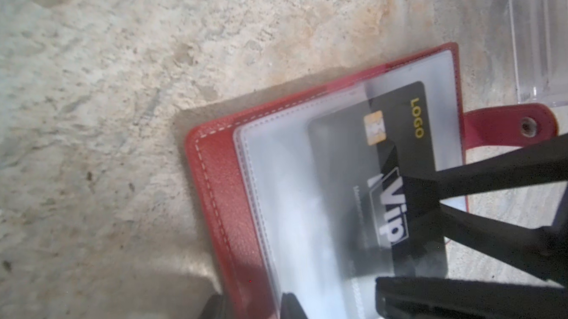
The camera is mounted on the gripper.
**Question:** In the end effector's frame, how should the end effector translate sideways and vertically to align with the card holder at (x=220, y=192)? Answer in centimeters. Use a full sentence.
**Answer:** Aligning the claw with the card holder at (x=220, y=192) in the gripper frame takes 1.0 centimeters to the left and 3.3 centimeters up.

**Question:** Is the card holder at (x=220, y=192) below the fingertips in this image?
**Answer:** No.

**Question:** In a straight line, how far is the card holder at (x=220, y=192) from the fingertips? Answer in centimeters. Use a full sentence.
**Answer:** Right now, the card holder at (x=220, y=192) is 3.8 centimeters from the gripper tips.

